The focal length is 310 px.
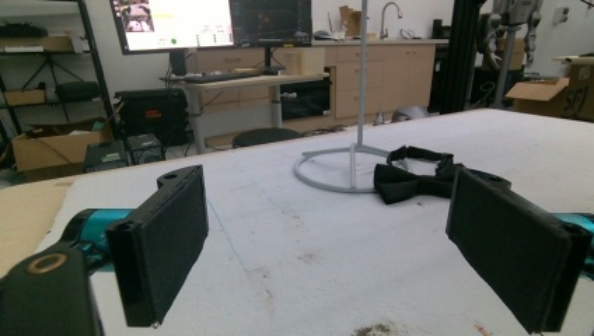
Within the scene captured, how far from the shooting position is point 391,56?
3.19 meters

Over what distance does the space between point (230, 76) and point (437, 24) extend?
9.718 ft

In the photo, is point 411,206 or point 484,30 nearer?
point 411,206

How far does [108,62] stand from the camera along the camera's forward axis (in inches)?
100.98

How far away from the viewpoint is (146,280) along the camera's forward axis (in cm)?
6.4

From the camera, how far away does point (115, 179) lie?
14.04 inches

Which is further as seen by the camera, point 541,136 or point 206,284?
point 541,136

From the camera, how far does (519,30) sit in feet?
9.44

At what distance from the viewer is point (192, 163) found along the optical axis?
0.41 m

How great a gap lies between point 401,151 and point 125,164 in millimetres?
1312

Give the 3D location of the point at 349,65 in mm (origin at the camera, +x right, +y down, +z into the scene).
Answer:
(518, -1026, 3024)

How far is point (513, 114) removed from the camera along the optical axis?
0.62 meters

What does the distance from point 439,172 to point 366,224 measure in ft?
0.36

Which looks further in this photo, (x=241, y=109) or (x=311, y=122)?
(x=311, y=122)

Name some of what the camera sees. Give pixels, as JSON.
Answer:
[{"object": "black bow tie", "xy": [420, 174]}]

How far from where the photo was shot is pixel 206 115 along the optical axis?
1.86 metres

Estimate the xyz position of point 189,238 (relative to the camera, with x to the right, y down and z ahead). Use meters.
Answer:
(-0.029, 0.019, 0.083)

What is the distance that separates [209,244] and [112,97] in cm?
295.4
